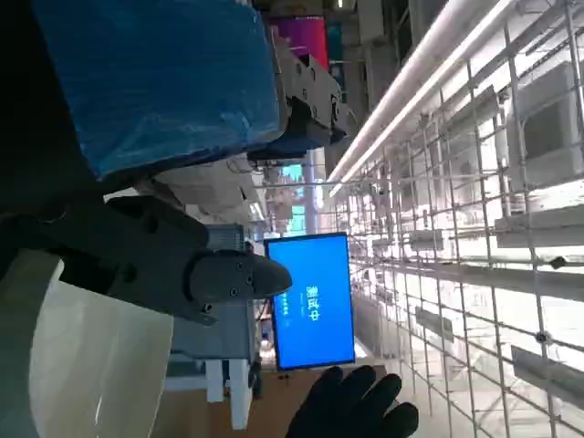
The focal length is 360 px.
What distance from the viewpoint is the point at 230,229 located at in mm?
1180

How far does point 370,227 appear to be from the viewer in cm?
602.7

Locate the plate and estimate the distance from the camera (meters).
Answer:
[92, 366], 0.336 meters

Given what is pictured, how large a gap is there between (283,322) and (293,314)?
0.175 ft

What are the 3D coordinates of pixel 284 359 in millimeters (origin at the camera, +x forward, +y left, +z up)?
(1463, 27, -564)

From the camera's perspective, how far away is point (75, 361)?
0.307 meters

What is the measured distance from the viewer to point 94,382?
337 mm

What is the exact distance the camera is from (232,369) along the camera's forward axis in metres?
1.235

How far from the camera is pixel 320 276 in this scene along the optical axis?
152.6 cm

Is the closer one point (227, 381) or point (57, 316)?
point (57, 316)

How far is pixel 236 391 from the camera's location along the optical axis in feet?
4.037

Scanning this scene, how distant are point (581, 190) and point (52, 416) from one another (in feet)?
11.248

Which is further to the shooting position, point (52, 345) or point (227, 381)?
point (227, 381)

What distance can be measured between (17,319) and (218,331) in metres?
0.986

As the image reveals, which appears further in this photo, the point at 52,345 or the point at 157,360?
the point at 157,360

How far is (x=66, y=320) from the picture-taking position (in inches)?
11.80

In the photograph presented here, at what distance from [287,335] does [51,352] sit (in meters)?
1.269

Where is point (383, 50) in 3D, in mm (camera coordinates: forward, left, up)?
(5340, -1395, 2563)
